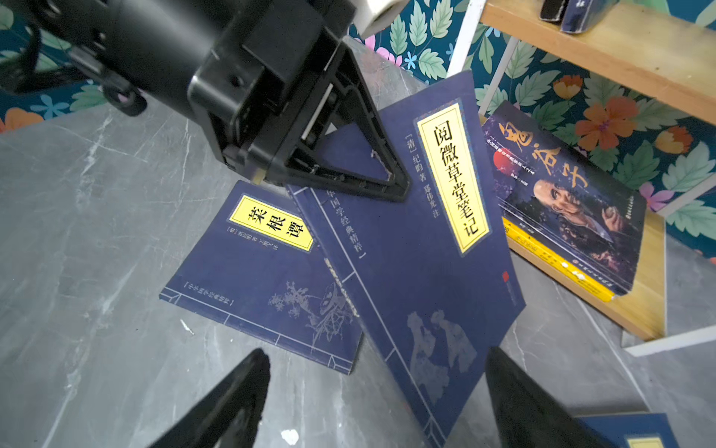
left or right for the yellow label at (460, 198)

Right

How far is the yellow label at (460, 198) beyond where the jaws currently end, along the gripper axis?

10.5 centimetres

